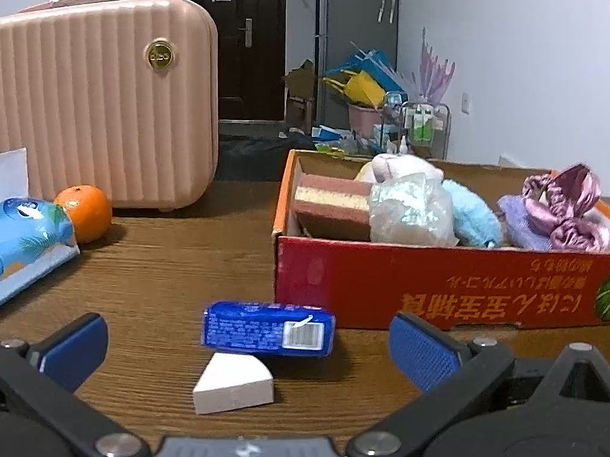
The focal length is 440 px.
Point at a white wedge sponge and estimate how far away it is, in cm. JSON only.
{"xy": [233, 384], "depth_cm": 22.9}
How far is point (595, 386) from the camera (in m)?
0.071
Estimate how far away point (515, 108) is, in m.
1.318
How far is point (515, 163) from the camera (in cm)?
133.3
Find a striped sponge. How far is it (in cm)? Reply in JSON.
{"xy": [332, 192], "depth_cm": 34.0}
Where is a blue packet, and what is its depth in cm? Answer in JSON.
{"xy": [268, 328], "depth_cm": 24.7}
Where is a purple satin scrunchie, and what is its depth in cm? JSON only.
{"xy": [560, 207], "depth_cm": 32.3}
